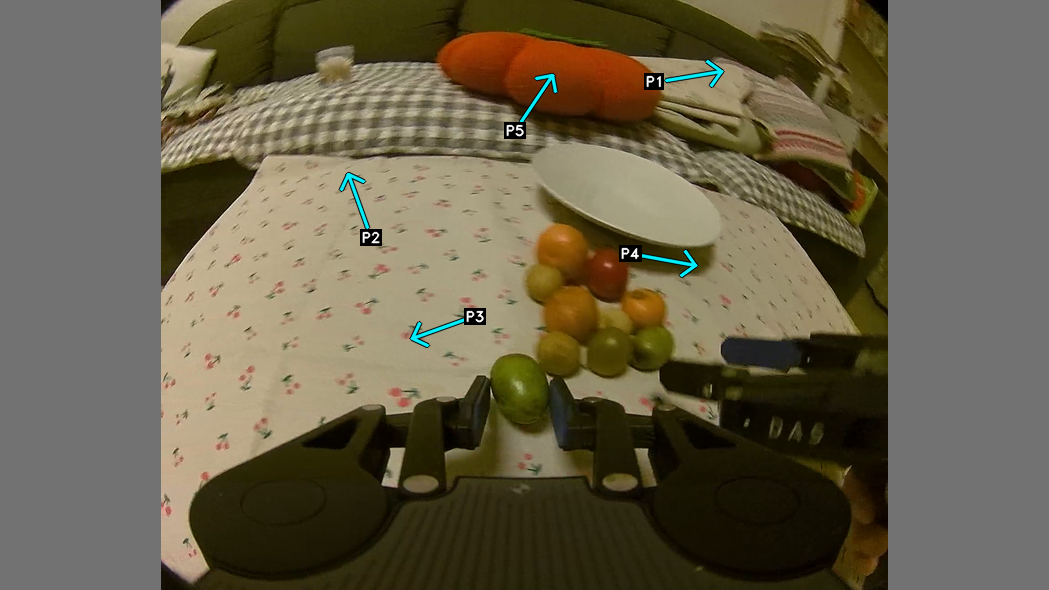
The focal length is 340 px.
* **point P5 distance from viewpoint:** 34.8 centimeters
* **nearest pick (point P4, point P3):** point P3
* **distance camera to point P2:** 34.5 centimeters
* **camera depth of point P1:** 52.3 centimeters
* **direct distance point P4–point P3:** 27.4 centimeters
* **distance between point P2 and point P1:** 77.5 centimeters
